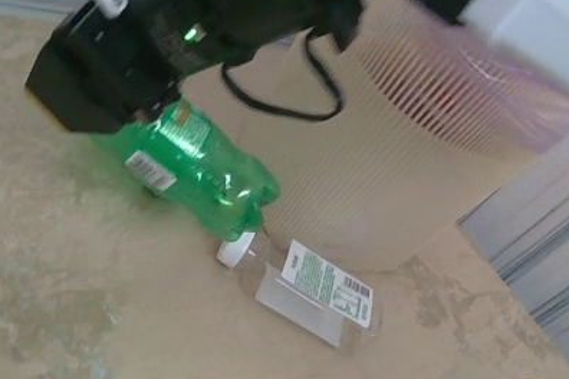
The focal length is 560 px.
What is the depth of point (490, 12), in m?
0.233
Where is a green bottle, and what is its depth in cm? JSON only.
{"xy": [197, 162], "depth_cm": 36.6}
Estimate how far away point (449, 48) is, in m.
0.401
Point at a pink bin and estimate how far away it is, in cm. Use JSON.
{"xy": [410, 145], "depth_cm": 45.8}
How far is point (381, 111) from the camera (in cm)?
45.0
